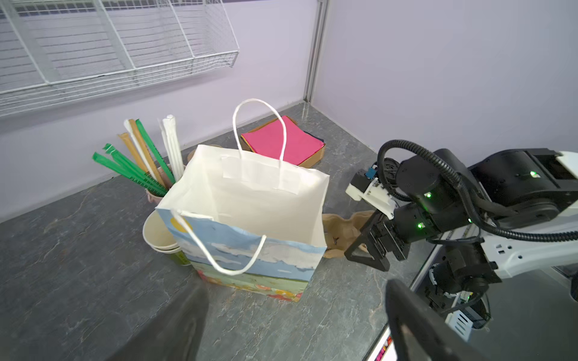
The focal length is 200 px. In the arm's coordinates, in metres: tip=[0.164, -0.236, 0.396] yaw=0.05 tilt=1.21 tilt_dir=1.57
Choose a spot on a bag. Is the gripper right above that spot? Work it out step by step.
Bag: pixel (250, 193)
Spot straight below the gripper: (266, 357)
Error right in the picture ≈ -0.049 m
Error up in the picture ≈ 0.202 m
Picture right, in the arm's axes = (cos(yaw), sin(yaw)) = (cos(0.05), sin(0.05)) = (0.999, 0.050)
Picture up, in the arm's axes = (-sin(yaw), cos(yaw)) = (-0.050, 0.999)
Move = error right × picture right + error up × picture up = -0.049 × (0.999, 0.050) + 0.202 × (-0.050, 0.999) = (-0.059, 0.199) m
New position = tip + move = (0.164, -0.236) + (-0.059, 0.199) = (0.105, -0.037) m
Length of the move = √((-0.059)² + 0.199²) = 0.208 m
Lined up (within 0.02 m)? 0.208 ≥ 0.02, so no
